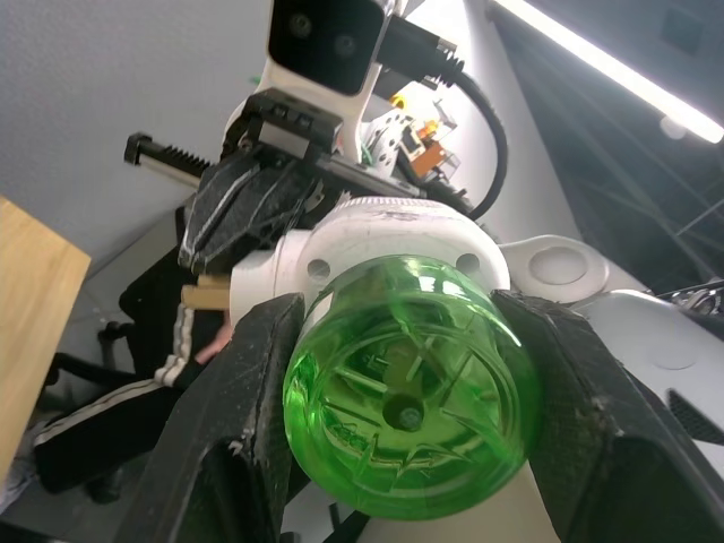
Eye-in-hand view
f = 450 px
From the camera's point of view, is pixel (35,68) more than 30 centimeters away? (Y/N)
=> Y
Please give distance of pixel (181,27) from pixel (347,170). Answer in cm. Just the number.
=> 62.1
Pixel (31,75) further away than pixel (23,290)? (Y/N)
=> Y
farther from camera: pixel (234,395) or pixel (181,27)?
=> pixel (181,27)
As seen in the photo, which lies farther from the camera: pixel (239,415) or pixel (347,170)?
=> pixel (347,170)
